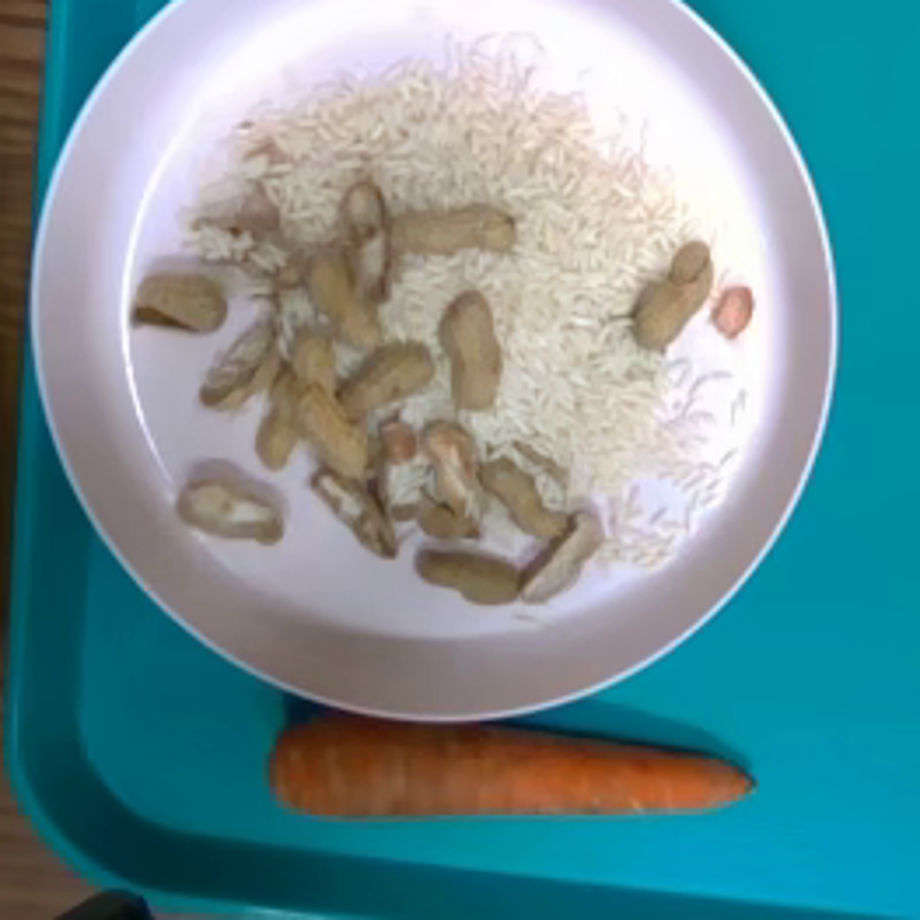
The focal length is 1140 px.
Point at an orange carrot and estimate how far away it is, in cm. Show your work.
Position in the image: (362, 771)
Opposite edges: (271, 767), (732, 767)
Span in the image = 732 - 271 = 461 px
True span ≈ 12.3 cm
Depth = focal length * true span / span in the image = 1140 * 12.3 / 461 = 30.4 cm
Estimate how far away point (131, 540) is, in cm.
27.3
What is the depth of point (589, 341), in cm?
27.6
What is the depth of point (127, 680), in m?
0.302
